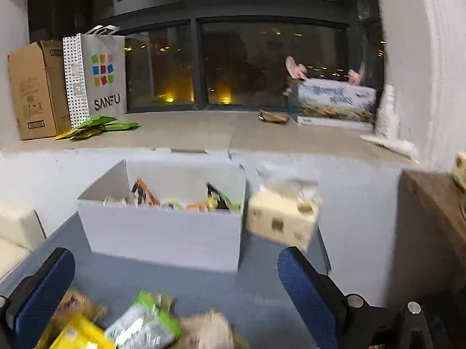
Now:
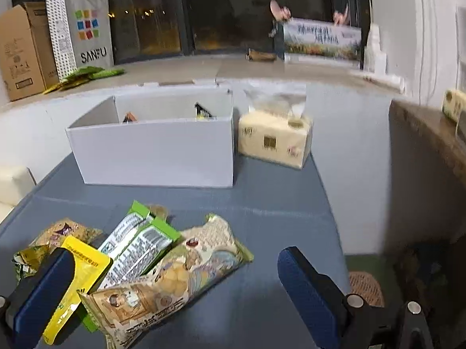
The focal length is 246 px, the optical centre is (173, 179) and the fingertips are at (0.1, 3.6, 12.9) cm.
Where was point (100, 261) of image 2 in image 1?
[106, 345]
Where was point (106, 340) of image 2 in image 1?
out of view
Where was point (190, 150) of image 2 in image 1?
[198, 239]
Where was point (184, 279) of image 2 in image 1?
out of view
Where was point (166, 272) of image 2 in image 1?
out of view
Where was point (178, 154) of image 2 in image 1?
[186, 241]
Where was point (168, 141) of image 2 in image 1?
[178, 229]
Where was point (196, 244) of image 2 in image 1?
[198, 342]
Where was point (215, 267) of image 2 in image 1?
out of view
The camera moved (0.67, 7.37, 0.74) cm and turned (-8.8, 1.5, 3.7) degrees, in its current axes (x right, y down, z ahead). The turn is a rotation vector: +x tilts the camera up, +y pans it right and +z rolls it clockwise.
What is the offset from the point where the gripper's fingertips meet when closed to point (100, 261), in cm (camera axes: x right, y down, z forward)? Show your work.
In image 1: (106, 345)
Lens distortion: too large to triangulate
Estimated depth: about 25.3 cm
Right of the camera: about -8.1 cm
Down from the camera: about 9.0 cm
From the fingertips = (right, down, depth) - fingertips = (-8.1, 9.0, 25.3) - (0.1, 3.6, 12.9) = (-8.2, 5.4, 12.4) cm
Would closing now pinch that exact spot? no
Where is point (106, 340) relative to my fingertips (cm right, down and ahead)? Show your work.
In image 1: out of view, so can't triangulate
Estimated depth: about 19.7 cm
Right of the camera: about -6.6 cm
Down from the camera: about 15.8 cm
From the fingertips = (right, down, depth) - fingertips = (-6.6, 15.8, 19.7) - (0.1, 3.6, 12.9) = (-6.7, 12.2, 6.8) cm
Would closing now pinch that exact spot? no
